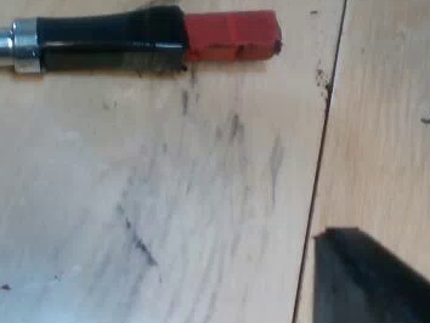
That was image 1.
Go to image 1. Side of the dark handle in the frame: left.
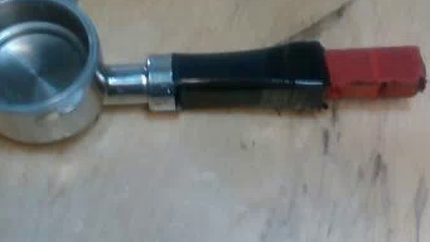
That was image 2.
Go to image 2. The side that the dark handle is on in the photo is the right.
